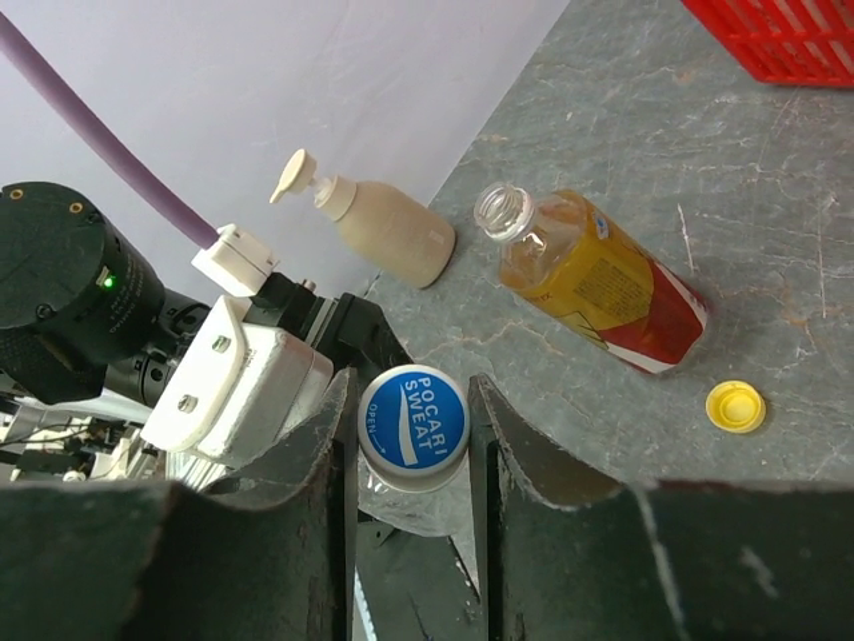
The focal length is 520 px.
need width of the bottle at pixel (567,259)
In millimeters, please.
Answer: 63 millimeters
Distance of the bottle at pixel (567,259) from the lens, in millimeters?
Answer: 284 millimeters
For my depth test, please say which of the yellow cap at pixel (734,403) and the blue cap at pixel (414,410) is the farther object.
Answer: the yellow cap
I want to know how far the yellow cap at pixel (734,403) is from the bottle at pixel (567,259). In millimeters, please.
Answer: 141 millimeters
